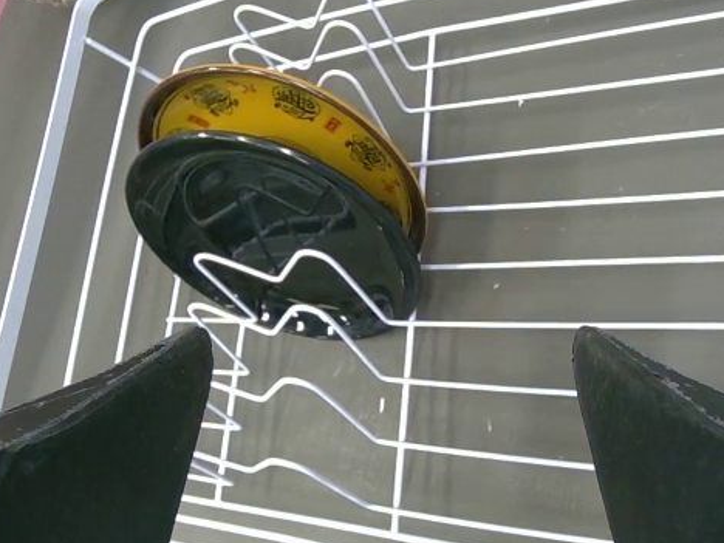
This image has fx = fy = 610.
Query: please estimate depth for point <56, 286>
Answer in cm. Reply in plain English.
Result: The camera depth at point <56, 286> is 49.5 centimeters.
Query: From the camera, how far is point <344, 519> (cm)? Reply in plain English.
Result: The distance from the camera to point <344, 519> is 32.8 centimeters.
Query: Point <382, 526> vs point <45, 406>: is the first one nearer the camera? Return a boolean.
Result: False
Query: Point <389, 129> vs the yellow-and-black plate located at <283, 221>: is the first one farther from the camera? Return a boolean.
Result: True
